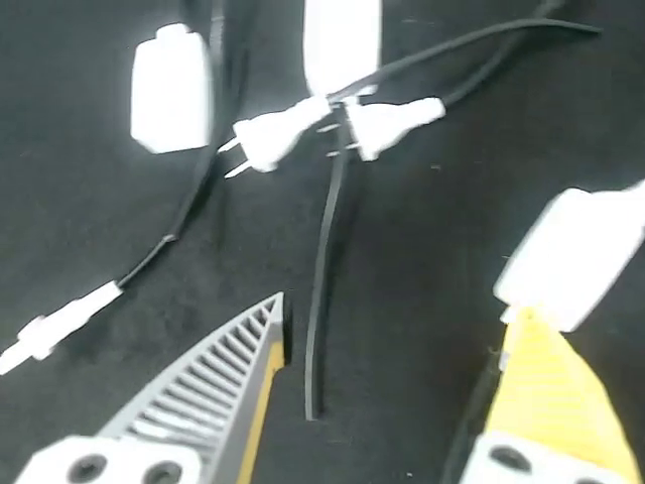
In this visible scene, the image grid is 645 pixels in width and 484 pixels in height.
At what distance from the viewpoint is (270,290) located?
0.653 feet

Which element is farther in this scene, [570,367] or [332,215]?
[332,215]

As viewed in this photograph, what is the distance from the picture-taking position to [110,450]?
0.071m

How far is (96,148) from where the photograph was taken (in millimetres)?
227

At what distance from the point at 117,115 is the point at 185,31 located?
5.3cm

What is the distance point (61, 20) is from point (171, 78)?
0.099 metres

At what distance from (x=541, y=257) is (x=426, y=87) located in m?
0.091

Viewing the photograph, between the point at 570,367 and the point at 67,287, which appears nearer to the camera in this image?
the point at 570,367

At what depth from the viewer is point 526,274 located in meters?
0.183

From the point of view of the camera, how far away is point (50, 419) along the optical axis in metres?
0.199

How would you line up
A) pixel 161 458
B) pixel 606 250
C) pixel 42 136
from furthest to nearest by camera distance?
pixel 42 136 > pixel 606 250 > pixel 161 458

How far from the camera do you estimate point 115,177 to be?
0.221 m

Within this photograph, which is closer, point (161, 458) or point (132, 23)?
point (161, 458)

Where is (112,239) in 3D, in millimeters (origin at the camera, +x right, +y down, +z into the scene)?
(-92, 2, 213)

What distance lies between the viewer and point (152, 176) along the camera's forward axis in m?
0.218

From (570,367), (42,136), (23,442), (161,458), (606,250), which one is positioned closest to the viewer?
(161,458)

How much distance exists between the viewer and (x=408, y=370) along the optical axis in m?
0.186

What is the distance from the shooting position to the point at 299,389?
0.189m

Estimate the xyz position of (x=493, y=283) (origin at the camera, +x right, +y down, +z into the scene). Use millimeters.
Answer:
(75, 20, 189)

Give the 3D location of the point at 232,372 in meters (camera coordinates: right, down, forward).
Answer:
(-0.016, 0.028, 0.094)

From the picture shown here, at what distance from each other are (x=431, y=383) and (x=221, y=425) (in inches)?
4.86

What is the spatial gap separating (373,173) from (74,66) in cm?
16.8

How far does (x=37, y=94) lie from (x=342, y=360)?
0.206 meters
